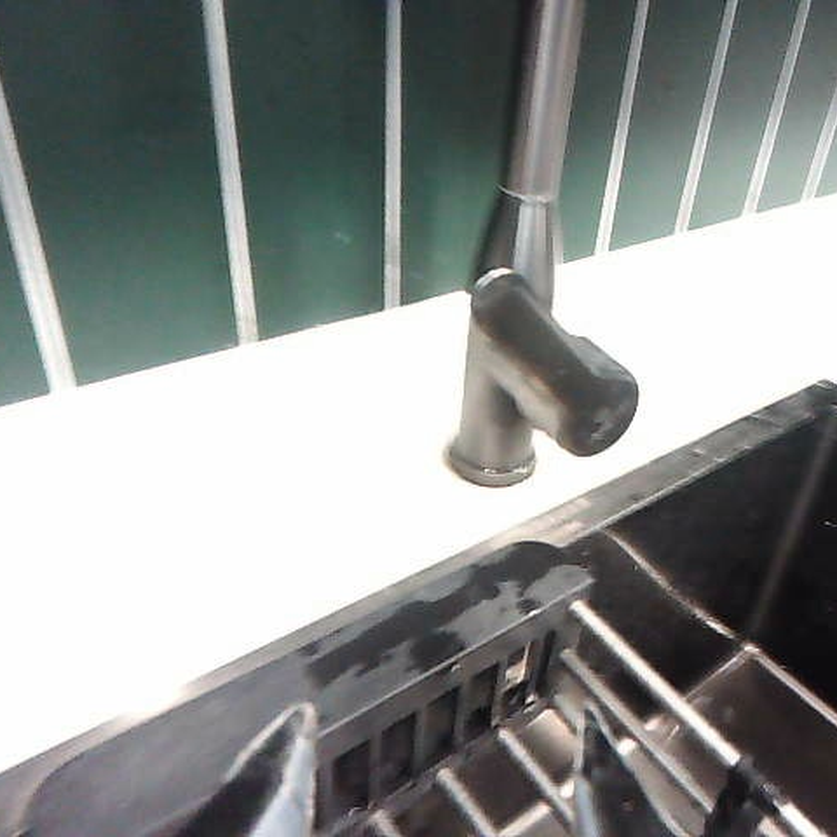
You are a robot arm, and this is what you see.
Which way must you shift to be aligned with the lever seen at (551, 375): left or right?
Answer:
right
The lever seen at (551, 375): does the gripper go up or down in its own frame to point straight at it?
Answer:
down
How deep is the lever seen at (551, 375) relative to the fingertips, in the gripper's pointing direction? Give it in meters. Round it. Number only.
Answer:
0.20
